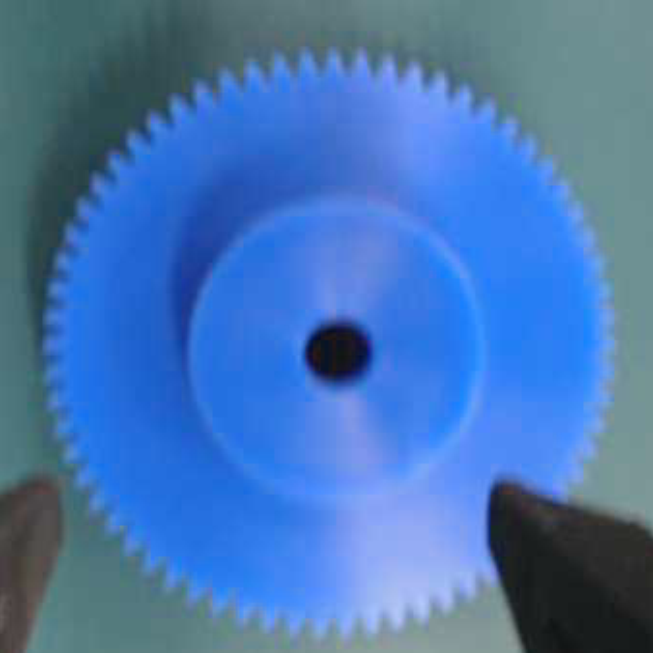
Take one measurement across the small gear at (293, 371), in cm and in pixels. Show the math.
True span ≈ 9.2 cm
Edge pixels: (131, 551), (515, 127)
Apparent span = √((515 - 131)² + (551 - 127)²) = 572 px
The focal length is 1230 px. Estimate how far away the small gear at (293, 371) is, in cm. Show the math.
Distance = focal length · true span / apparent span = 1230 · 9.2 / 572 = 19.8 cm
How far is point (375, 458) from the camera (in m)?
0.19
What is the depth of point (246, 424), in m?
0.19
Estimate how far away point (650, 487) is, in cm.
22.3
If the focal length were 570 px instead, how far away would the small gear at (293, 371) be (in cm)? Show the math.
Distance = focal length · true span / apparent span = 570 · 9.2 / 572 = 9.2 cm
